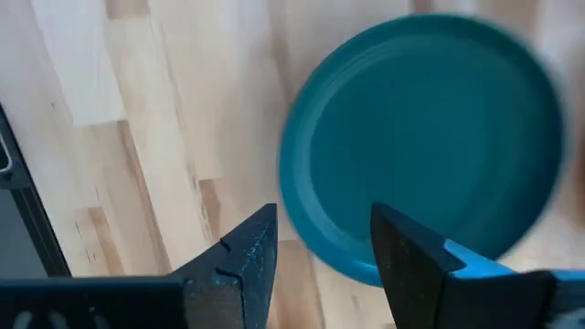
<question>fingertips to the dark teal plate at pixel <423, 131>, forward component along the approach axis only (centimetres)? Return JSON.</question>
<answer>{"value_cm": 11.7}</answer>
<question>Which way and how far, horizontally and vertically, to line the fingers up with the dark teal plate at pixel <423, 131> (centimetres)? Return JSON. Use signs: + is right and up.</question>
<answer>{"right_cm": 8.2, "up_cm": 0.2}</answer>
